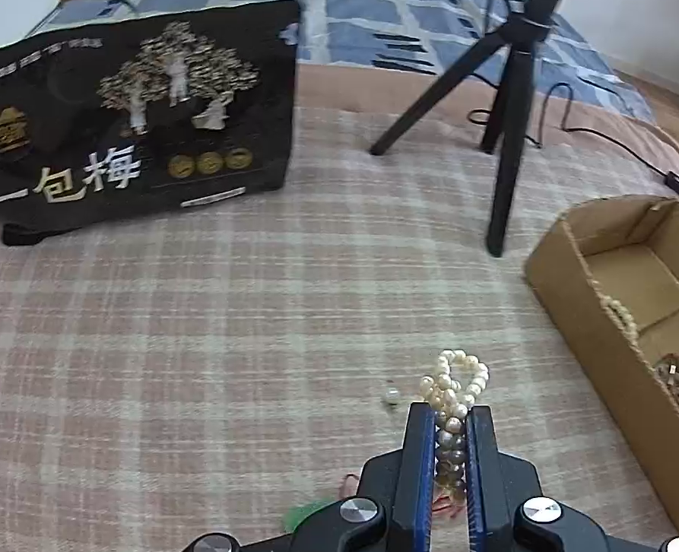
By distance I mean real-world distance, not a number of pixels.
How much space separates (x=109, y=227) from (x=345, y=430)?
0.21 m

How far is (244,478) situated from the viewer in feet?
0.72

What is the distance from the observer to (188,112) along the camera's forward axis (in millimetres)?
270

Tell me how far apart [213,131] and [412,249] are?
159mm

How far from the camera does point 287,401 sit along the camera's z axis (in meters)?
0.25

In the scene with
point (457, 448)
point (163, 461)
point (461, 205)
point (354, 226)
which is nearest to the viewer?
point (457, 448)

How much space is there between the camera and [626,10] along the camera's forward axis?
4.411ft

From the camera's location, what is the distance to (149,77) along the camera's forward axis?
0.24m

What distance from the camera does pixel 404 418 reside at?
25.2 cm

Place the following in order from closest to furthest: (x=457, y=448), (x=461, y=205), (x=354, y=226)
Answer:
(x=457, y=448)
(x=354, y=226)
(x=461, y=205)

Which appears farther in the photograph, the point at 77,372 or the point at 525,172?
the point at 525,172

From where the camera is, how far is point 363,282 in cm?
30.5

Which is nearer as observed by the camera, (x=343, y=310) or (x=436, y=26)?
(x=343, y=310)

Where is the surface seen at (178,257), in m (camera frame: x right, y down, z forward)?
(-0.108, -0.013, 0.298)

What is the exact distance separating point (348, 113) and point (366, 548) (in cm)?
40.0

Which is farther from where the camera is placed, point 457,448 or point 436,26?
point 436,26

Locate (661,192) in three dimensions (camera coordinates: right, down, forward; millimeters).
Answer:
(362, -103, 440)

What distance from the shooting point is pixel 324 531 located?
2.88 inches

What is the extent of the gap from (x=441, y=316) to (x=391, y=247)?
63mm

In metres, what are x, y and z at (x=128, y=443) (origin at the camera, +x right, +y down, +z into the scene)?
(-0.117, 0.085, 0.222)

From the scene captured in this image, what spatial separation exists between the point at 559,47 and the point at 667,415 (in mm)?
738

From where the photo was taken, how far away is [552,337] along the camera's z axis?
296mm

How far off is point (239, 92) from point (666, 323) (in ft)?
1.19
